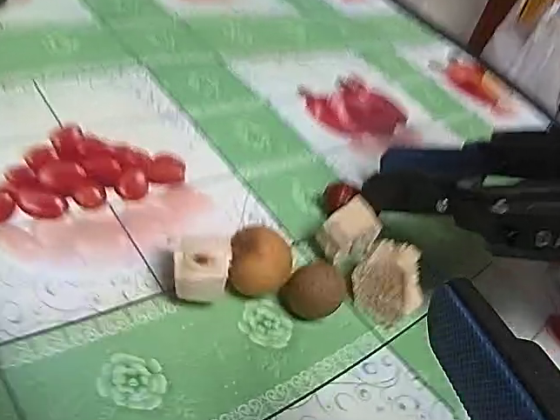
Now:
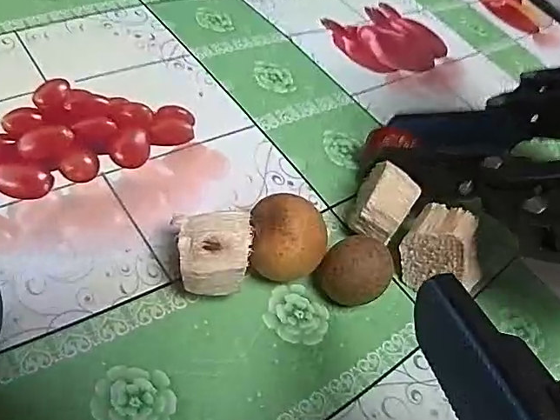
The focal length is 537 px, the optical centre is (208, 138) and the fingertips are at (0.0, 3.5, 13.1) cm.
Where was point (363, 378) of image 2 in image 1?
[319, 377]
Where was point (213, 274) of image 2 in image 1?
[201, 281]
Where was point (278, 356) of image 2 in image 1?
[250, 355]
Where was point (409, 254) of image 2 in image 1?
[360, 280]
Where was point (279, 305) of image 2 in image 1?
[251, 315]
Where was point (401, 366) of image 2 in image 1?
[352, 370]
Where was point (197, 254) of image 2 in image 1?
[188, 265]
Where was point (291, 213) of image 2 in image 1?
[264, 242]
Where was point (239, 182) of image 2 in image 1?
[221, 218]
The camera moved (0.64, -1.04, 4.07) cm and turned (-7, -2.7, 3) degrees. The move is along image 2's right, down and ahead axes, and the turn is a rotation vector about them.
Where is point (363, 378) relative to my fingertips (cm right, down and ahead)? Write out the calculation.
Same point in image 1: (319, 377)
Lens distortion: significant, but it mostly cancels in the depth
With the camera's turn undone = (319, 377) rotated by (7, 2.7, -3) degrees = (350, 298)
Disparity in y = 298 - 378 = -80 px
Pixels from centre = 298 - 138 = 160 px
Depth = (focal length × move down - pixels from centre × move ahead) / disparity = (537 × (-1.04) - 160 × 4.07) / (-80) = (-558.48 - 651.2) / (-80) = -1209.68 / (-80) = 15.1 cm
Right of the camera ≈ 4.8 cm
Down from the camera ≈ 7.5 cm
Offset = (right, down, depth) - fingertips = (4.8, 7.5, 15.1) - (0.0, 3.5, 13.1) = (4.8, 4.0, 2.0) cm
Between the fingers? no
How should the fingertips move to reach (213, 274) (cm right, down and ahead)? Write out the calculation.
Same point in image 1: (201, 281)
Lens distortion: small
With the camera's turn undone = (201, 281) rotated by (7, 2.7, -3) degrees = (232, 212)
Disparity in y = 212 - 274 = -62 px
Pixels from centre = 212 - 138 = 74 px
Depth = (focal length × move down - pixels from centre × move ahead) / disparity = (537 × (-1.04) - 74 × 4.07) / (-62) = (-558.48 - 301.18) / (-62) = -859.66 / (-62) = 13.9 cm
Right of the camera = (x - centre x) × depth / focal length = (213 - 208) × 13.9 / 537 = 0.1 cm
Down from the camera = (y - centre y) × depth / focal length = (274 - 138) × 13.9 / 537 = 3.5 cm
Offset = (right, down, depth) - fingertips = (0.1, 3.5, 13.9) - (0.0, 3.5, 13.1) = (0.1, 0.0, 0.8) cm
Between the fingers? maybe
